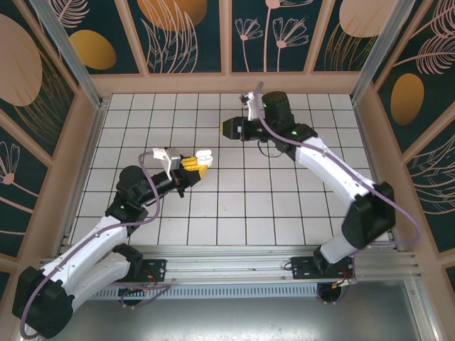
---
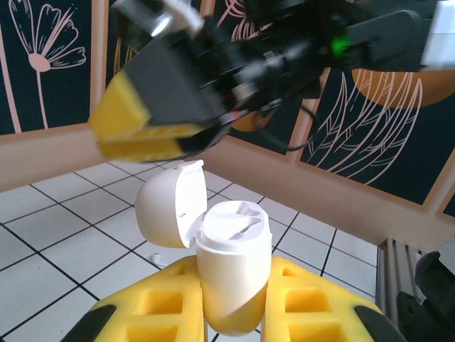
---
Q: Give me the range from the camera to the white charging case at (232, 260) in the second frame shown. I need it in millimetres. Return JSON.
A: {"estimate_mm": 68}
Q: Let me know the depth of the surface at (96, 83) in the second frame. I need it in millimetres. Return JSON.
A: {"estimate_mm": 667}
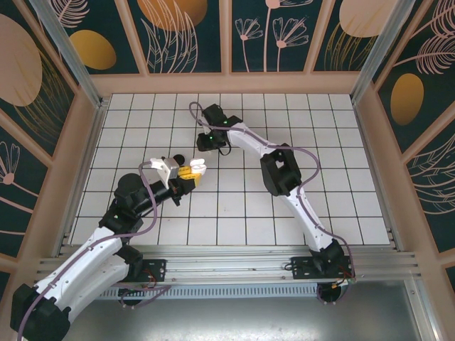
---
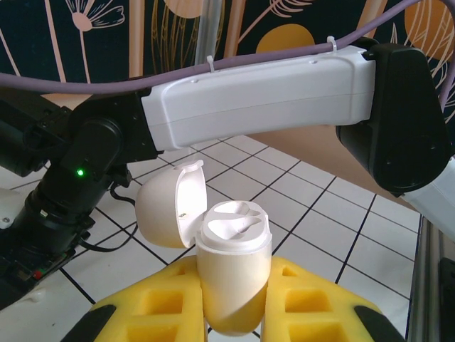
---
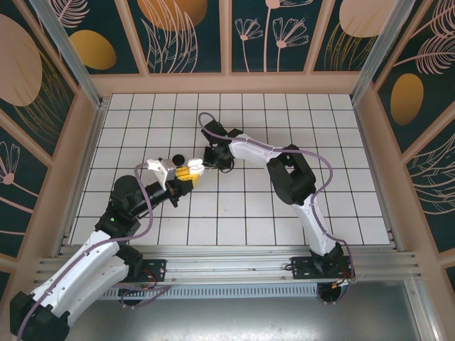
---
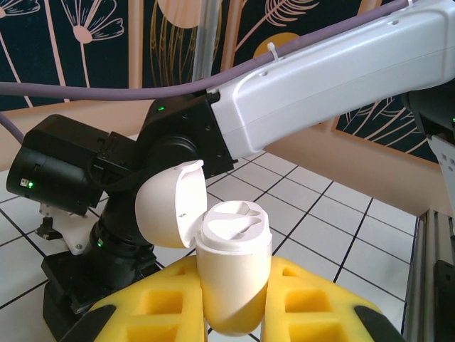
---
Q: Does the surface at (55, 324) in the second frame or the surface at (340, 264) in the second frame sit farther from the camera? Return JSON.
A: {"estimate": "surface at (340, 264) in the second frame"}
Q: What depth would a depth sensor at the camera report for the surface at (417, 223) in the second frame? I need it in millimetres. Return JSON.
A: {"estimate_mm": 678}
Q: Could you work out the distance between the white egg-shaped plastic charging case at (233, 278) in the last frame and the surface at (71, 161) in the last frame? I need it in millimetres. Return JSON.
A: {"estimate_mm": 187}
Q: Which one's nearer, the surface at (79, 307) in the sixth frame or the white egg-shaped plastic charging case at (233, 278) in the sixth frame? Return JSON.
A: {"estimate": "white egg-shaped plastic charging case at (233, 278) in the sixth frame"}
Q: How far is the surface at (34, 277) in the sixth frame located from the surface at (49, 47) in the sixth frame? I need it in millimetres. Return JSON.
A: {"estimate_mm": 422}
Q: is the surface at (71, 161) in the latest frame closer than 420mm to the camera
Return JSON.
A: {"estimate": true}
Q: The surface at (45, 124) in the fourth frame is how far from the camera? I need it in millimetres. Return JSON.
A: {"estimate_mm": 232}
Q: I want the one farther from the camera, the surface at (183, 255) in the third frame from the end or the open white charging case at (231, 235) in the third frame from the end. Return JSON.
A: {"estimate": "surface at (183, 255) in the third frame from the end"}
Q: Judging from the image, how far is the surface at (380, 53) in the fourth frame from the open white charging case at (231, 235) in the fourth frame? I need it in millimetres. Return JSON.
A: {"estimate_mm": 192}
